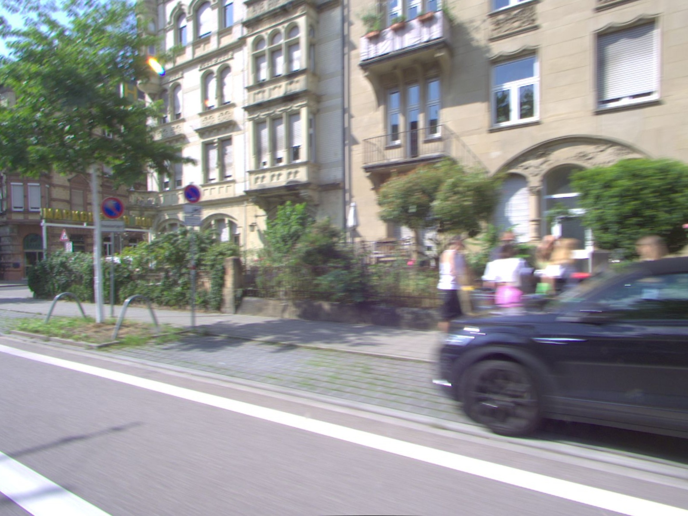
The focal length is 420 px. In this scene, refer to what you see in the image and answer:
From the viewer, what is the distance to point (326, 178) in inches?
693

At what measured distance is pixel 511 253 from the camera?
18.5ft

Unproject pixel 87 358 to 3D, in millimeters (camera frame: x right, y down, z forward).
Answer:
(-4306, 1627, 7349)

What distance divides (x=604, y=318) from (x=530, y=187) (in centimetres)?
1104

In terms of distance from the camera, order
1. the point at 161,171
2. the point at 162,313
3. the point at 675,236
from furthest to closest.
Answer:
the point at 162,313 > the point at 161,171 > the point at 675,236

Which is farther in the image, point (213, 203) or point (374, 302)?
point (213, 203)

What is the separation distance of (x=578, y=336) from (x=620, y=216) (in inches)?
254

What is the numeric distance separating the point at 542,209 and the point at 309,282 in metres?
7.75

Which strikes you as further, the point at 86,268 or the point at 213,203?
the point at 213,203

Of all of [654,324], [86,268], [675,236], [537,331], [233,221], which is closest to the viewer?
[654,324]

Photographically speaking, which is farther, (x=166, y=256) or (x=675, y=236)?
(x=166, y=256)

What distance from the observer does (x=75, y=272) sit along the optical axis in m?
17.8

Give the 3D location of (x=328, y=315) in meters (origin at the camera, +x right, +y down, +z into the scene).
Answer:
(-0.38, 1.35, 10.24)

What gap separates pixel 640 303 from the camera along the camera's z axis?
435cm

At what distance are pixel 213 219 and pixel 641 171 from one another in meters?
18.8

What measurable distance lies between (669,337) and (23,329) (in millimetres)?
12171

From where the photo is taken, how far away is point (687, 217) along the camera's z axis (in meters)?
7.93

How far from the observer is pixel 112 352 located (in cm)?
764

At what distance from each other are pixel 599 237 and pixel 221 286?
9852 millimetres

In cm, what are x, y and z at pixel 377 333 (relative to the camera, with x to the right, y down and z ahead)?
(69, 149, 862)

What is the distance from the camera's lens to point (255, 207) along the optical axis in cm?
1999

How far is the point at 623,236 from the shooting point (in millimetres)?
8474

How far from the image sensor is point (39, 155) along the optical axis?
8.29m
